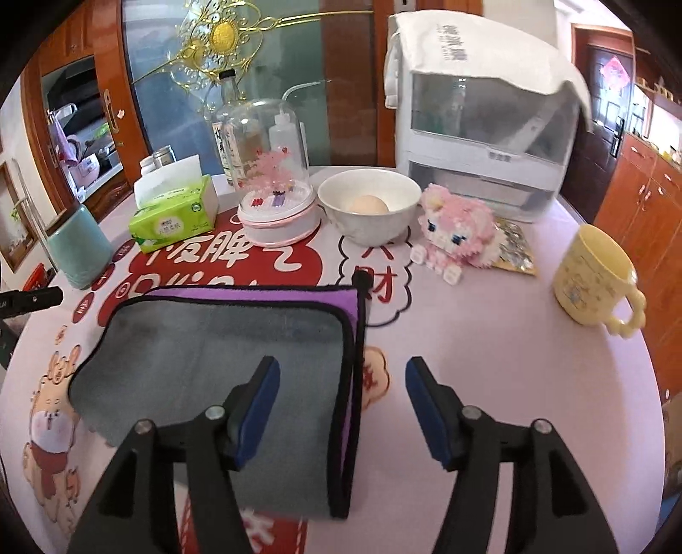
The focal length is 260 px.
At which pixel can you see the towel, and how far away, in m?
[222,354], 0.203 m

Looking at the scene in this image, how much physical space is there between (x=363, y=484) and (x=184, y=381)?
0.165 metres

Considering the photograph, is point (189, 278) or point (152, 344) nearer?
point (152, 344)

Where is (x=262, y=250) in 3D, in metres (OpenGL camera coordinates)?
(-0.098, 0.051, -0.305)

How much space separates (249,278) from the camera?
27.5 centimetres

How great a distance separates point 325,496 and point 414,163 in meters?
0.350

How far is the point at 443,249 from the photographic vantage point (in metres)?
0.243

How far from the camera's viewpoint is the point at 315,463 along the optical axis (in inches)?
5.34

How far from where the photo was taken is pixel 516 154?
23.9cm

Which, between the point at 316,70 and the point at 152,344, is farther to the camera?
the point at 316,70

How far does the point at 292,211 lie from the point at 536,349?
0.294 metres

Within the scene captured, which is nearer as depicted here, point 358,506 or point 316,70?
point 358,506

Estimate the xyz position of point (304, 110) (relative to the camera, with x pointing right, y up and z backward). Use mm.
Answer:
(-75, 356, -415)

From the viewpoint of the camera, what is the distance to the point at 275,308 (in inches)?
9.16

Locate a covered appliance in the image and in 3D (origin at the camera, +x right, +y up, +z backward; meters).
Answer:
[486,128], at (0.179, 0.204, -0.239)

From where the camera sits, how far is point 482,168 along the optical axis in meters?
0.265

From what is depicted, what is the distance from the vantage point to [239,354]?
203 mm

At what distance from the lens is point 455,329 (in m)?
0.217

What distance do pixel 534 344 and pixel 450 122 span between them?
10.47 inches
